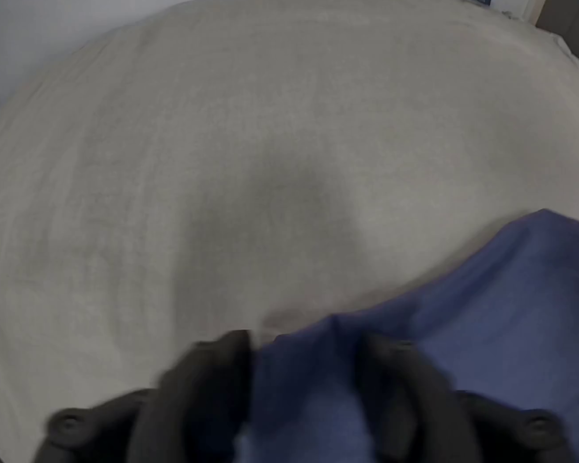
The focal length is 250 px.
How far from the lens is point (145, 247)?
0.427 feet

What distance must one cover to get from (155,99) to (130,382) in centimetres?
22.2

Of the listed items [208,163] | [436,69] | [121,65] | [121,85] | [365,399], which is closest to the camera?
[365,399]

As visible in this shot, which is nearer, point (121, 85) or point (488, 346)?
point (488, 346)

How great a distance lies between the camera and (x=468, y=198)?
13.2 centimetres

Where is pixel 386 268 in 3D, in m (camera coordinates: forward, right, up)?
(0.120, 0.049, -0.019)

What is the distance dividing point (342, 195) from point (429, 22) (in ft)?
1.195

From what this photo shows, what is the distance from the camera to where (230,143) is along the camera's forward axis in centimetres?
15.7

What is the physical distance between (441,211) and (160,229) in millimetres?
165

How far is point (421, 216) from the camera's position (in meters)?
0.129

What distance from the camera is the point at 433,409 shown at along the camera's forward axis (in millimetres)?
56

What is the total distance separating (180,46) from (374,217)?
12.35 inches

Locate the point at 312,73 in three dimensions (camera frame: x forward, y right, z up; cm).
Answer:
(18.7, 1.8, 13.6)

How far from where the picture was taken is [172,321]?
114mm

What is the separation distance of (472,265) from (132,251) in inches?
8.38

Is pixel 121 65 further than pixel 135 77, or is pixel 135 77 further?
pixel 121 65

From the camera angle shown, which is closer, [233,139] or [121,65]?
[233,139]

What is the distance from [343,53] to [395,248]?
201 millimetres

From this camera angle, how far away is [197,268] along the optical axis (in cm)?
12.4

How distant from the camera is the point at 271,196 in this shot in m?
0.139

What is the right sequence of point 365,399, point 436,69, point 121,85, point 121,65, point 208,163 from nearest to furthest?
1. point 365,399
2. point 208,163
3. point 436,69
4. point 121,85
5. point 121,65

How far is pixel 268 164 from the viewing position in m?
0.148

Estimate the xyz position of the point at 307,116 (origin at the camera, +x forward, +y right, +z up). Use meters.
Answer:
(0.164, 0.012, 0.081)
